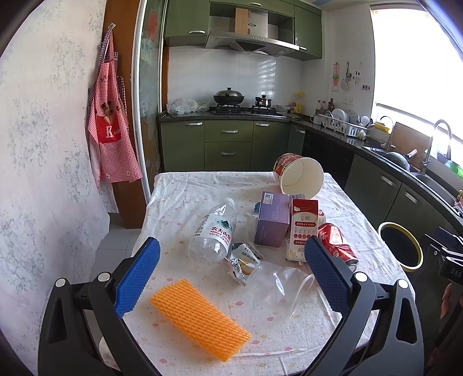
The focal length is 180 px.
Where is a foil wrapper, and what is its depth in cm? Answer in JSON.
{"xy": [242, 262], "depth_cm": 27.0}
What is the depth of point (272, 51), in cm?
152.6
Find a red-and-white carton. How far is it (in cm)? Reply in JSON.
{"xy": [302, 228], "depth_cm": 29.8}
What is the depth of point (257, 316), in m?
0.212
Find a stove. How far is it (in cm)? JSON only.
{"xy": [240, 110], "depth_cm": 171.0}
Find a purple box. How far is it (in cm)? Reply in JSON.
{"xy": [272, 218], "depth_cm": 29.7}
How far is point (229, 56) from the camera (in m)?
1.634
